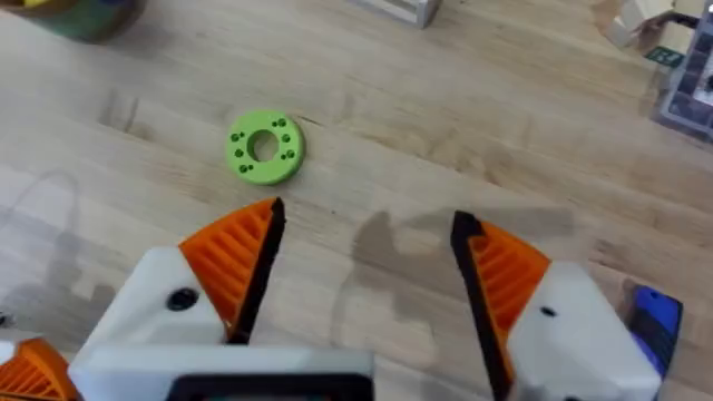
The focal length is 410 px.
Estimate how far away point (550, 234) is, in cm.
45.2
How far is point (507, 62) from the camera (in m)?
0.472
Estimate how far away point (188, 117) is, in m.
0.498
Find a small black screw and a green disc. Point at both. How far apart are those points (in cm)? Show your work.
Small black screw: pixel (182, 300), depth ≈ 14.7 cm
Green disc: pixel (263, 173), depth ≈ 46.4 cm
Difference in the image plane ≈ 7.8 cm
Depth difference = 46.4 - 14.7 = 31.7 cm
Total distance = √(difference in the image plane² + depth difference²) = √(7.8² + 31.7²) = 32.6 cm
